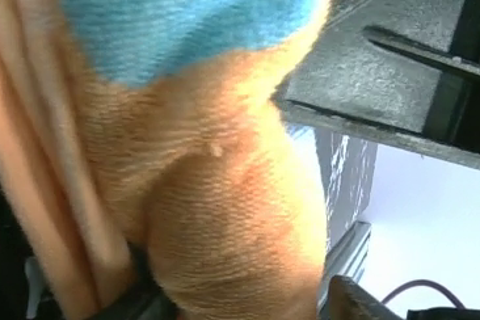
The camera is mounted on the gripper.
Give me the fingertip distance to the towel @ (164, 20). Measured from the fingertips, the towel @ (164, 20) is 9.0 centimeters away.
